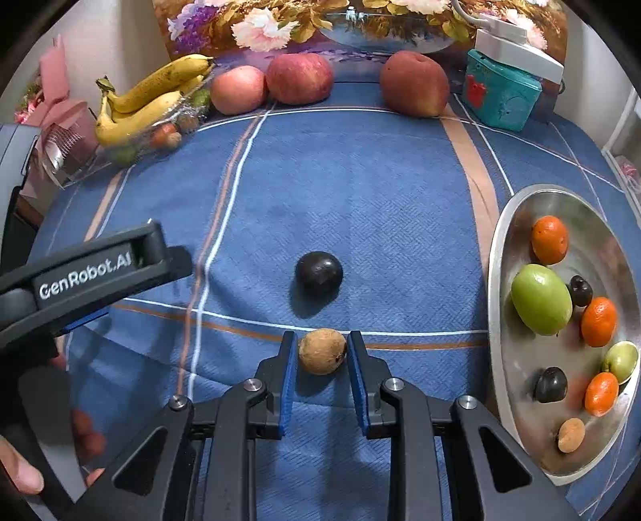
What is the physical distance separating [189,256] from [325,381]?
105mm

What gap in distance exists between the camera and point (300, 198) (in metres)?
0.17

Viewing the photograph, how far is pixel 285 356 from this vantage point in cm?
9.6

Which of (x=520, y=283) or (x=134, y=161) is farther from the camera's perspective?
(x=134, y=161)

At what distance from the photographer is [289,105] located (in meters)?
0.23

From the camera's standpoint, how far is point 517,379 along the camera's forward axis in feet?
0.36

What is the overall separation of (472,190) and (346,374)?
0.16m

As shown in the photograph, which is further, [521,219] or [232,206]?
[232,206]

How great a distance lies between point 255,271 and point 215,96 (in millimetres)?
232

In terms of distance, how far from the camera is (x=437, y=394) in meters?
0.12

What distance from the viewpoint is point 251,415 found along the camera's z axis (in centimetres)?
6.8

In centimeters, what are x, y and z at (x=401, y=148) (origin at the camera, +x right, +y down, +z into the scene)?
(7.0, -10.9, 18.3)

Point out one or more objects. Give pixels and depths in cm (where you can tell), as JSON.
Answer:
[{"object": "small brown round fruit", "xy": [321, 352], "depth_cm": 11.9}, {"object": "teal box", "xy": [500, 93]}, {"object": "dark plum", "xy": [319, 272], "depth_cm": 13.5}, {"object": "steel plate", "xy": [504, 384], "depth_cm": 8.7}]

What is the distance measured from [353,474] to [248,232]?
0.570 feet

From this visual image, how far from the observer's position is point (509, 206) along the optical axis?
12.1 cm

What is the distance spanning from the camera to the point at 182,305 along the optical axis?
0.16 meters

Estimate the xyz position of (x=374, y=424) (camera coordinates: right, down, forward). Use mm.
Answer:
(17, 45, 64)

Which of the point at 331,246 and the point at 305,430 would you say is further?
the point at 331,246
